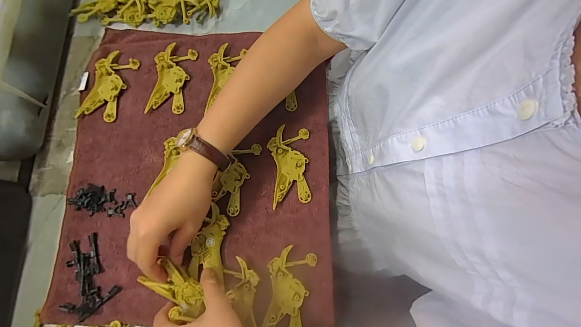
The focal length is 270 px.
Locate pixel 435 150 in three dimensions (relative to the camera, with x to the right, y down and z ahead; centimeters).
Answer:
(11.4, -1.0, 21.2)

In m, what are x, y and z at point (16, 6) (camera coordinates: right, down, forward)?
(-0.322, -0.185, 0.317)

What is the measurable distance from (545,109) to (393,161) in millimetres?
120

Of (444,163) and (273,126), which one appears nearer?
(444,163)

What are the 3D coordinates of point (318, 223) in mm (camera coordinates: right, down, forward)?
(35, 75, 339)

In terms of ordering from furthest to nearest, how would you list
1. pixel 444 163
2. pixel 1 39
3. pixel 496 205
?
pixel 1 39 → pixel 444 163 → pixel 496 205

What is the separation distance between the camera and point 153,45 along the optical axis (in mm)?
395

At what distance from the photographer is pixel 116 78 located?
37.7 centimetres

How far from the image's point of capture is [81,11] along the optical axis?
0.397 metres

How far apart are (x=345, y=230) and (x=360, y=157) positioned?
0.132 m

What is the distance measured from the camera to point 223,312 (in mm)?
252

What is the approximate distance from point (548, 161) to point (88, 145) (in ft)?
1.538

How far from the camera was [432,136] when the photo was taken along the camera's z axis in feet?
0.703

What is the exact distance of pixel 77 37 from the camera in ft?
1.342

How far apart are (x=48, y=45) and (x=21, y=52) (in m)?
0.043

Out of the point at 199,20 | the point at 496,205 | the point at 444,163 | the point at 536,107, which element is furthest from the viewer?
the point at 199,20

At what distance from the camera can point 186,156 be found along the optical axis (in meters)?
0.274

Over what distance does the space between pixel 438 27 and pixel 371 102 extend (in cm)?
9.1

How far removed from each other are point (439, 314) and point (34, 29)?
0.571 metres

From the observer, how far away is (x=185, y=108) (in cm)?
37.6

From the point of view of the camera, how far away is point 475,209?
185 mm

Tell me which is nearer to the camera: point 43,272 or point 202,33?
point 43,272
